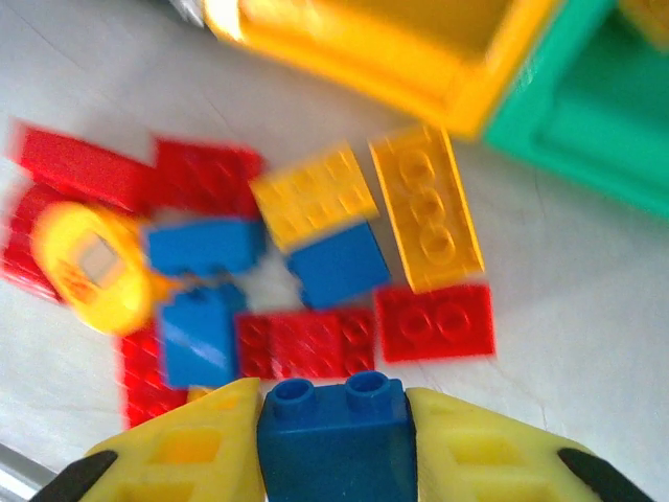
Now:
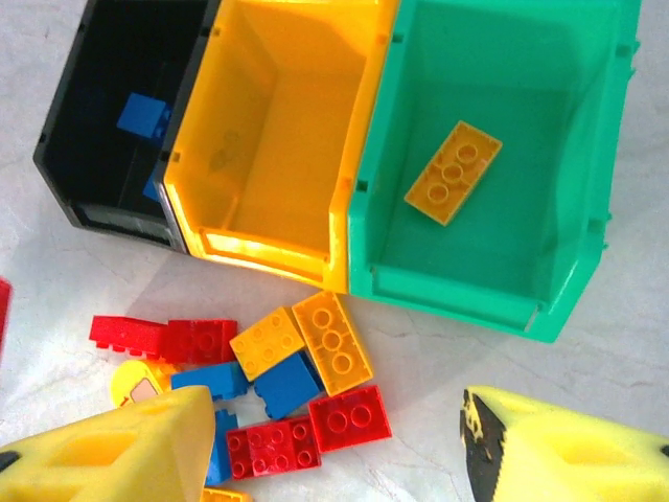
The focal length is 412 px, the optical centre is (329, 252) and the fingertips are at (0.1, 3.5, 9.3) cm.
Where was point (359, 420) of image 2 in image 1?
[450, 327]
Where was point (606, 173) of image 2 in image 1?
out of view
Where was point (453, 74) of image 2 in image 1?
out of view
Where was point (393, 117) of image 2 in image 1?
out of view
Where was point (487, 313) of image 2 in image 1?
out of view
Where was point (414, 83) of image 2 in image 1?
out of view
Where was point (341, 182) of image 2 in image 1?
out of view
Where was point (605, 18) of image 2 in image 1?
out of view
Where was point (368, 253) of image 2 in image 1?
[563, 73]
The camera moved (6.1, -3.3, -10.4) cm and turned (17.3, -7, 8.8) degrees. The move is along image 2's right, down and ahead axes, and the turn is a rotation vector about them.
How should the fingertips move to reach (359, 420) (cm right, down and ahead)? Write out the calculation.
In image 1: (450, 327)
Lens distortion: small
With the camera's turn undone = (450, 327) rotated by (-17.3, 7, -8.8) degrees = (546, 447)
Disparity in x = 546 - 359 = 187 px
Pixels from centre = 546 - 329 = 217 px
Depth = (focal length * move right - pixels from centre * move ahead) / disparity = (412 * 6.1 - 217 * (-10.4)) / 187 = (2513.2 - (-2256.8)) / 187 = 4770 / 187 = 25.5 cm
Right of the camera = (x - centre x) * depth / focal length = (359 - 329) * 25.5 / 412 = 1.9 cm
Down from the camera = (y - centre y) * depth / focal length = (420 - 252) * 25.5 / 412 = 10.4 cm
Offset = (right, down, depth) - fingertips = (1.9, 10.4, 25.5) - (0.1, 3.5, 9.3) = (1.8, 6.9, 16.2) cm
Between the fingers? no
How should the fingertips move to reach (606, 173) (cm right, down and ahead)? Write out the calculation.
In image 1: out of view, so can't triangulate
Depth: about 19.1 cm
Right of the camera: about 13.0 cm
Down from the camera: about -3.7 cm
Offset = (right, down, depth) - fingertips = (13.0, -3.7, 19.1) - (0.1, 3.5, 9.3) = (12.9, -7.2, 9.8) cm
Between the fingers? no
